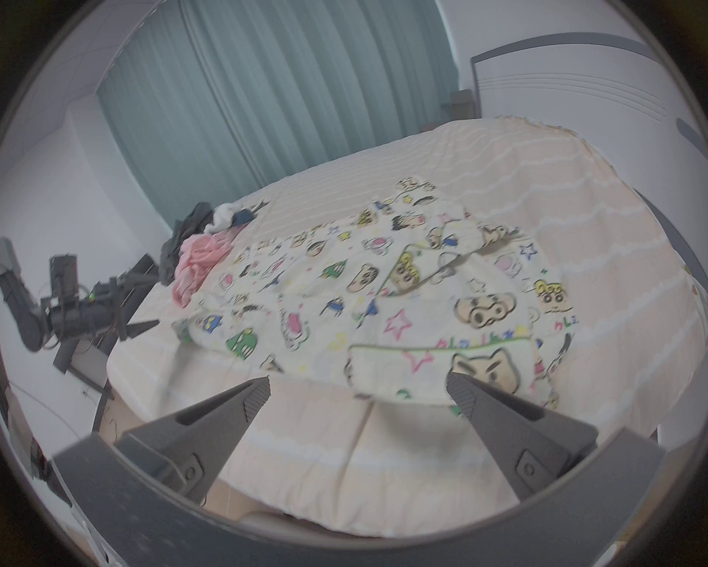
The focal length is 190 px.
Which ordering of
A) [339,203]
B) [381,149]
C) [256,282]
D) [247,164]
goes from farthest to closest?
[247,164] → [381,149] → [339,203] → [256,282]

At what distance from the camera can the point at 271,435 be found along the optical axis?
0.157m

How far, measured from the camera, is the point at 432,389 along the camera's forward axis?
12.9 centimetres

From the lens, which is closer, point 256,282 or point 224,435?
point 224,435

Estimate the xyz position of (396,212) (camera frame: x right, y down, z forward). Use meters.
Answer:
(0.083, -0.135, 0.346)

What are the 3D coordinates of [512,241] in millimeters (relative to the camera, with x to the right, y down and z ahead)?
(216, -57, 210)

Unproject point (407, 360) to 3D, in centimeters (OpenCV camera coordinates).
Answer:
(4.2, 6.0, 14.1)

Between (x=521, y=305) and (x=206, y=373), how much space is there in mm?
399

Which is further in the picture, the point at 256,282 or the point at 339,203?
the point at 339,203

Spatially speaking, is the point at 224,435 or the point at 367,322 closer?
the point at 224,435

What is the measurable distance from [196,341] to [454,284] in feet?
1.333

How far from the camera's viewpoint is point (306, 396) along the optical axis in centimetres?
17.7

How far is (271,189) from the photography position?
3.494 feet

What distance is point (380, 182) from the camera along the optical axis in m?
0.526

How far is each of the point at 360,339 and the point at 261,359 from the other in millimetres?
140

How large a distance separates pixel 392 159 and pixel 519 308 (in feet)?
2.528

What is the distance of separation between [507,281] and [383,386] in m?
0.178

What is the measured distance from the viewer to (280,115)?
3.593 ft

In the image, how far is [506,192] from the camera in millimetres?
265

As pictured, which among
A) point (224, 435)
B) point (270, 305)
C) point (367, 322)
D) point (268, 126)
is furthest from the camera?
point (268, 126)

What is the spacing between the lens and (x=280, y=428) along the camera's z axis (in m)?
0.160

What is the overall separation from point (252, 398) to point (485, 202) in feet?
1.332

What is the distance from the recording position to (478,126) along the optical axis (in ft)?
1.476
